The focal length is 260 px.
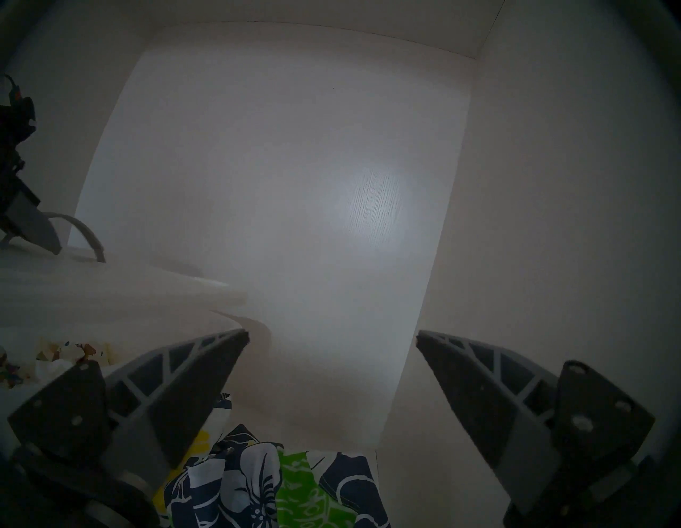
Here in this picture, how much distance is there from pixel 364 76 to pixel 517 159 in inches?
16.71

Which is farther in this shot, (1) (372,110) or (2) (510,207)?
(1) (372,110)

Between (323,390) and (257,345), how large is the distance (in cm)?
17.0

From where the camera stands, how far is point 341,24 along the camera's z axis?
0.554 meters

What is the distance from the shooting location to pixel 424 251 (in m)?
0.522

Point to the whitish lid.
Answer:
(111, 292)

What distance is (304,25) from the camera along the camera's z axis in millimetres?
574

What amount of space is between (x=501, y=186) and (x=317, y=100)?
0.438 metres

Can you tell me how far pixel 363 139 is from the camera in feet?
1.784

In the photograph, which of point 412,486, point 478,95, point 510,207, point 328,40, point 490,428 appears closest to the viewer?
point 490,428

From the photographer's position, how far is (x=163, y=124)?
0.589 metres

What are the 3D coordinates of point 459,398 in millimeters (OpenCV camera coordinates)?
(41, 46, 81)

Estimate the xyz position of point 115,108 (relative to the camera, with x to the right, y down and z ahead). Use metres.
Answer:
(-0.642, -0.443, 0.610)

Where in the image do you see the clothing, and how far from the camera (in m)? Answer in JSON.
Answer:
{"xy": [259, 487], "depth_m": 0.177}

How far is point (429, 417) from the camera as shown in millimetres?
341

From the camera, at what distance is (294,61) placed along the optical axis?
0.569 metres

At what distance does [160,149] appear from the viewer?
1.922ft

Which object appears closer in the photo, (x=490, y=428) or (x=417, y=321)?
(x=490, y=428)

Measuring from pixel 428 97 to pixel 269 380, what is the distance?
711 millimetres
